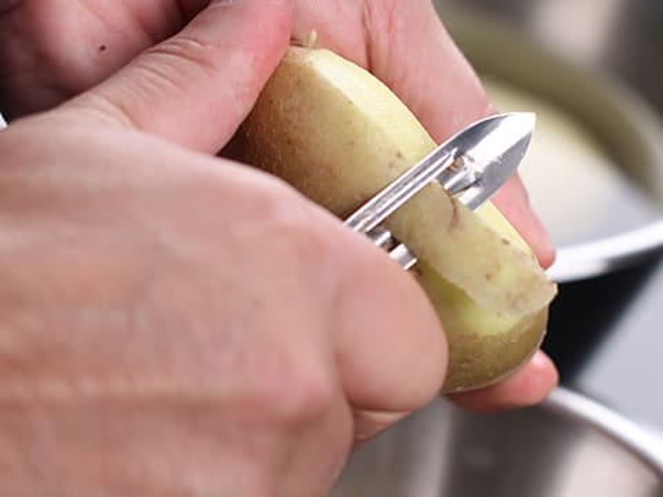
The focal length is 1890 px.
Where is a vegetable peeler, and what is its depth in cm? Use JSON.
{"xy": [455, 174], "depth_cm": 47.0}
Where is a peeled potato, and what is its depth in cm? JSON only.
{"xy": [442, 232], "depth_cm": 46.0}
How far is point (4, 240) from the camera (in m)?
0.398
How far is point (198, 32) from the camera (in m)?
0.479
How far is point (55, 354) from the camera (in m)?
0.391
